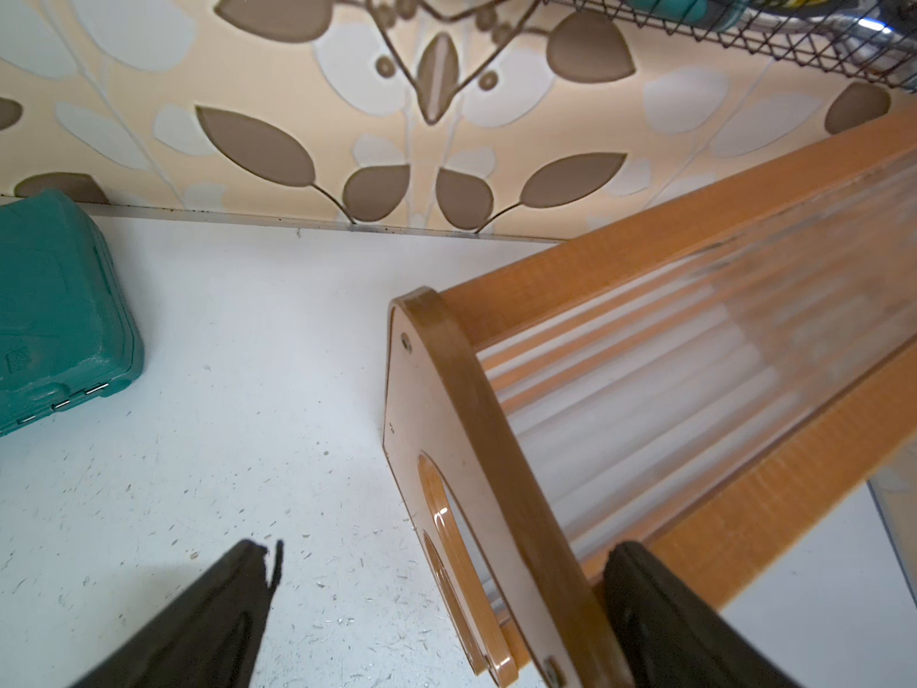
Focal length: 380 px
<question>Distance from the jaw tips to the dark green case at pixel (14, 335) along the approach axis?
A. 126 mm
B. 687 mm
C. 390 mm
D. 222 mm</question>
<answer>D</answer>
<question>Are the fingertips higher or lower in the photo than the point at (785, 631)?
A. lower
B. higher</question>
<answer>B</answer>
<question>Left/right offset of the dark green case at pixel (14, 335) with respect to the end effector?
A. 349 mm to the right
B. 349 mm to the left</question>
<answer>B</answer>
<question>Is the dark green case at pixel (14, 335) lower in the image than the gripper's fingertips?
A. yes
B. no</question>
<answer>B</answer>
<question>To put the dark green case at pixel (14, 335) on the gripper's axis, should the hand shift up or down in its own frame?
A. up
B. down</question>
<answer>B</answer>
